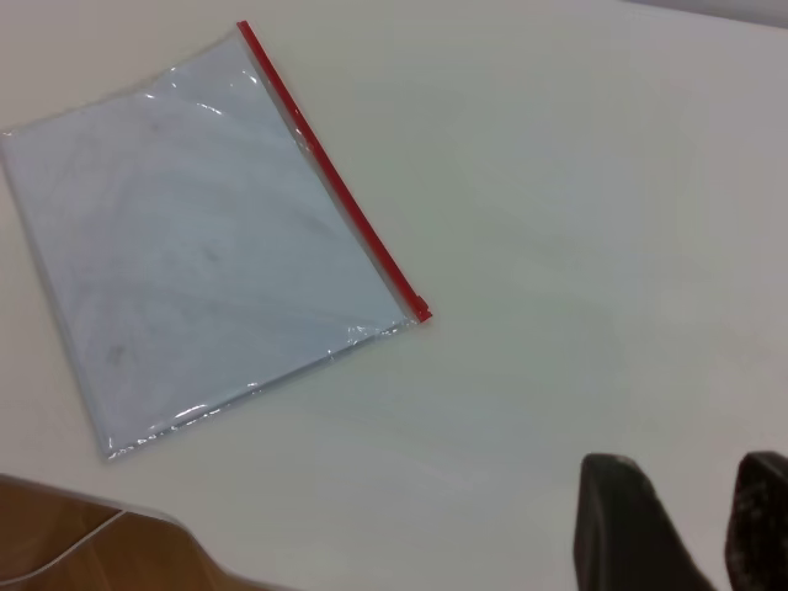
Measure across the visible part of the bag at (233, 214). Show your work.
True size ≈ 23.2 cm
Edges: (48, 297), (335, 170)
Apparent size = √((335 − 48)² + (297 − 170)²) = 314 px
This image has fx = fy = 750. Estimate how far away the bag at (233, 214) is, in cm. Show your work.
Distance = focal length × true size / apparent size = 750 × 23.2 / 314 = 55.4 cm
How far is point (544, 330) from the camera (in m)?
0.530
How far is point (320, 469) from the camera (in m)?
0.478
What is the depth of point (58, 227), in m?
0.569
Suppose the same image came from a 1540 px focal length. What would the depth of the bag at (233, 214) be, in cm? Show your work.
Distance = focal length × true size / apparent size = 1540 × 23.2 / 314 = 113.8 cm
